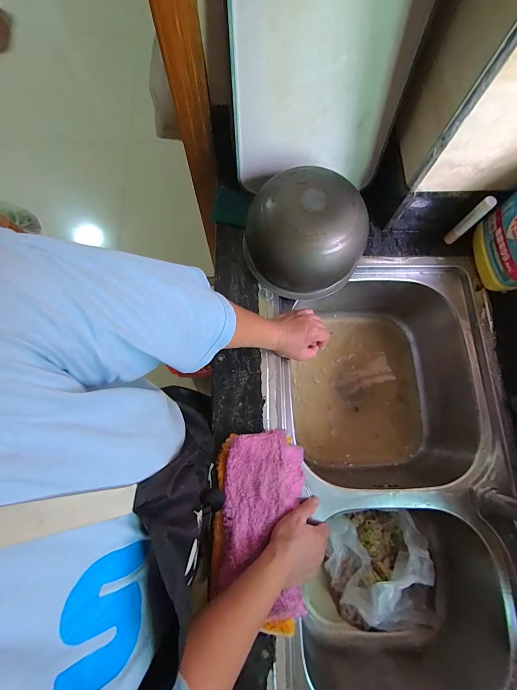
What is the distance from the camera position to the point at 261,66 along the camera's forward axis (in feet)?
1.49

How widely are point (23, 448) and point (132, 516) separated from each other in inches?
3.74

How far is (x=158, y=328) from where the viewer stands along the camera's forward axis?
278 mm

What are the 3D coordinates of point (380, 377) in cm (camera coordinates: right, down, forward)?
(29.6, 7.9, 72.6)

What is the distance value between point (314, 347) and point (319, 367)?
0.589 ft

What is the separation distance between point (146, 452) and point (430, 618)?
2.221ft

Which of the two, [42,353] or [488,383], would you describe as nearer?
[42,353]

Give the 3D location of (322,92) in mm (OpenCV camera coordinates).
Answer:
(103, -404, 479)

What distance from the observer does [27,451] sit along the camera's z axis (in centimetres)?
15.6

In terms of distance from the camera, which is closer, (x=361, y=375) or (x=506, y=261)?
(x=506, y=261)

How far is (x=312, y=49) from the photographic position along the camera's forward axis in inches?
17.07

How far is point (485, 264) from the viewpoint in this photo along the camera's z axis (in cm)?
57.1

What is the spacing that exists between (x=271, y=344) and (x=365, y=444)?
0.37 m

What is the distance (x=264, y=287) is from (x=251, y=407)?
0.755 ft

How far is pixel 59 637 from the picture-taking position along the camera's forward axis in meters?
0.17

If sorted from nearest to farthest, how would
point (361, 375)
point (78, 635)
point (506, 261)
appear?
point (78, 635), point (506, 261), point (361, 375)

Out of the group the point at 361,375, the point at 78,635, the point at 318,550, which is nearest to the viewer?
the point at 78,635

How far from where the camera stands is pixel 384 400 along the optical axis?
713 mm

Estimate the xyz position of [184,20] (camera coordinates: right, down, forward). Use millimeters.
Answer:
(-111, -488, 449)

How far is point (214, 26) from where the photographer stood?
0.46m

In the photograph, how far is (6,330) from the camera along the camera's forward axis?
0.14 metres

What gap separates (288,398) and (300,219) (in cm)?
30.7

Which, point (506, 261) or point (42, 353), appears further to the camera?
point (506, 261)
